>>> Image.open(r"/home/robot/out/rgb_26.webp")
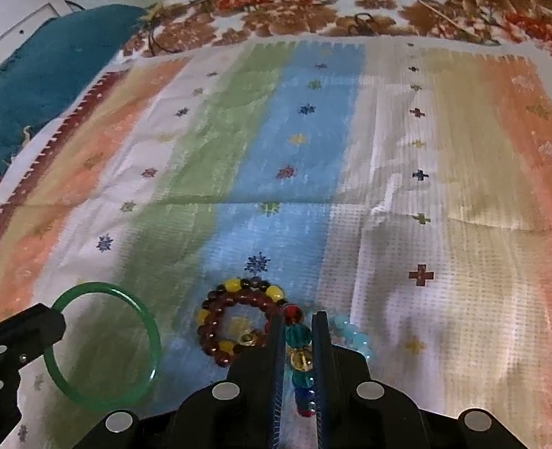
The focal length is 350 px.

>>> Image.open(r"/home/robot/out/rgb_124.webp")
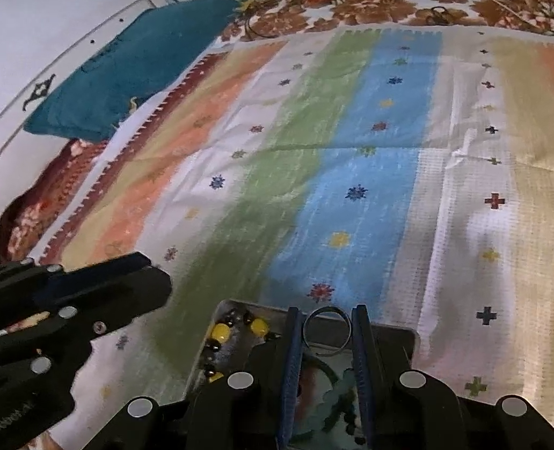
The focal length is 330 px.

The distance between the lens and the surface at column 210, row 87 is 65.9 centimeters.
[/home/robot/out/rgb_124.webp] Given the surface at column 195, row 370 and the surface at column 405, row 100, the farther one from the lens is the surface at column 405, row 100.
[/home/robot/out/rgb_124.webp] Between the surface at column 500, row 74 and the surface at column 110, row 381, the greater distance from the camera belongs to the surface at column 500, row 74.
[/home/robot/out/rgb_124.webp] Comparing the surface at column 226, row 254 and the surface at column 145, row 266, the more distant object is the surface at column 226, row 254.
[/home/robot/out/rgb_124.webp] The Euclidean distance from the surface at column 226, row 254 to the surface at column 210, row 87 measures 45.9 centimeters.
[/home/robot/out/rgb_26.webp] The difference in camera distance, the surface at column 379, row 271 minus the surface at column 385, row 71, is -19.0 centimeters.
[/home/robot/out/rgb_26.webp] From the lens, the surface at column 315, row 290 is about 27.7 centimeters away.
